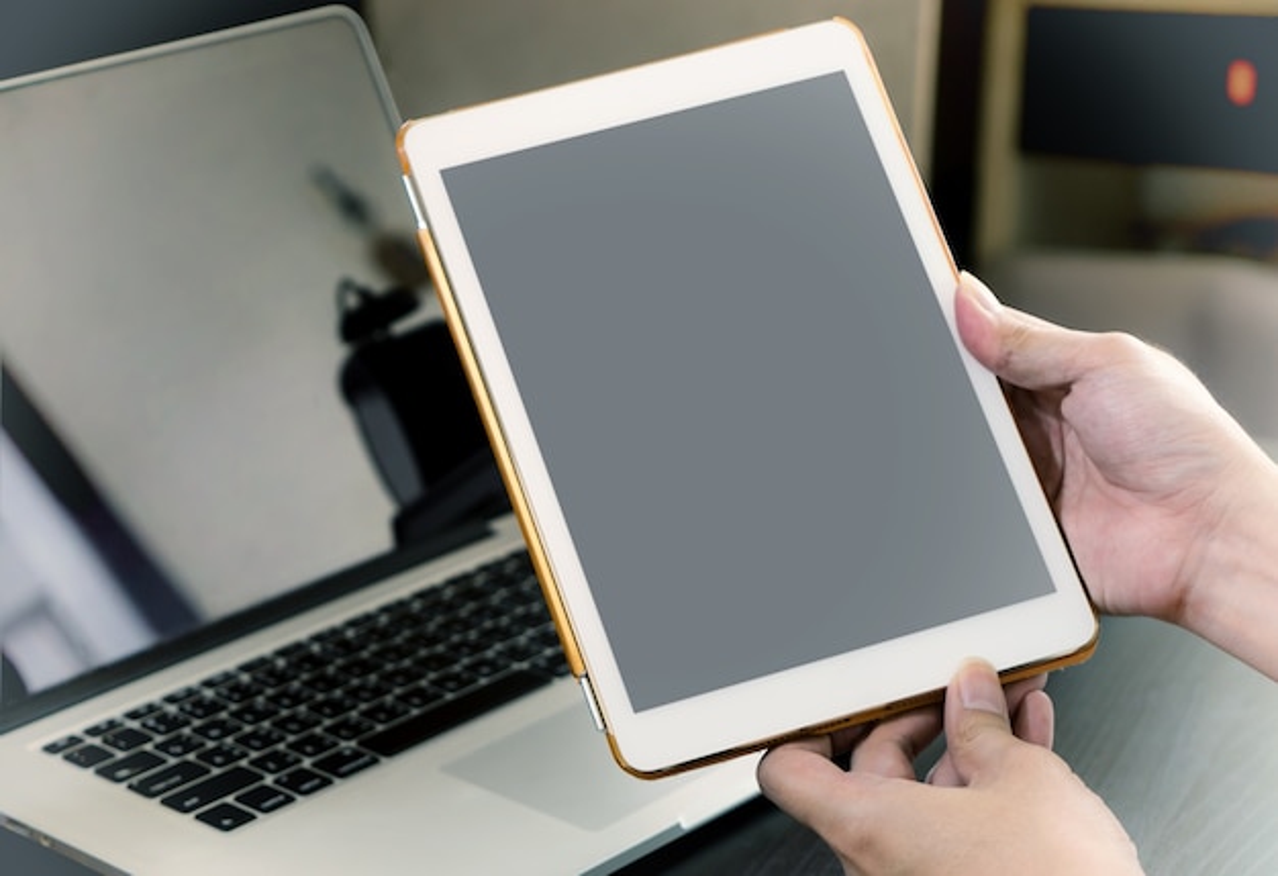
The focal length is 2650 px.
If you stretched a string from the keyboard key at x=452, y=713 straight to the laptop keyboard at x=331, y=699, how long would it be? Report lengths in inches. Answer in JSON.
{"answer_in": 2.2}

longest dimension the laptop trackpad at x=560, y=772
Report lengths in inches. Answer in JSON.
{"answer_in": 3.7}

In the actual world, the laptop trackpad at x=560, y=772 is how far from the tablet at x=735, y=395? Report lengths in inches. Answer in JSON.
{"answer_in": 7.2}

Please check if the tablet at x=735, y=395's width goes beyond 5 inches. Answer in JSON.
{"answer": true}

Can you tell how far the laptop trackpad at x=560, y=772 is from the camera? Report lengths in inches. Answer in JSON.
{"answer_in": 43.4}

